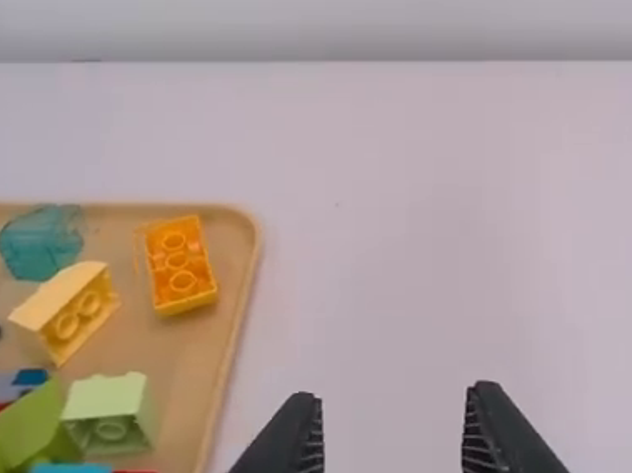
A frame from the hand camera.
1. How far is it from the spot at x=586, y=303 over to the pale green brick at x=109, y=410? Report lengths in metres. Digits only.
0.240
2. Which is further off, the pale green brick at x=109, y=410 or the orange-yellow brick at x=180, y=263?
orange-yellow brick
3. Who's closer to the camera, the spot at x=586, y=303 or the spot at x=312, y=180?
spot at x=586, y=303
4. What's the straight distance from the pale yellow brick at x=67, y=310 over to the orange-yellow brick at x=180, y=263? Report lengths in metres. Digits only.
0.059
5. What is the depth value of the spot at x=35, y=307? Report lengths in metres. Digits only.
0.340
6. Is the pale yellow brick at x=67, y=310 less than 0.7 metres out from the lens? Answer yes or no.
yes
